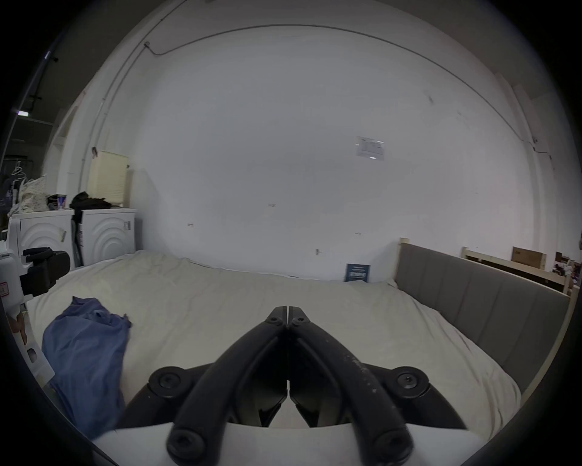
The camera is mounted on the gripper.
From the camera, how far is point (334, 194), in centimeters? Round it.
about 113 centimeters
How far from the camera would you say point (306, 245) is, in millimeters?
about 1171 millimeters
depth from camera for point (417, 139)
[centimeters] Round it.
about 105 centimeters
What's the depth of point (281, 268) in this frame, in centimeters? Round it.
about 119 centimeters
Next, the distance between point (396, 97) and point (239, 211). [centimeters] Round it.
about 168 centimeters
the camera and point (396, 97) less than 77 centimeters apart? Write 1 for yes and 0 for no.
0
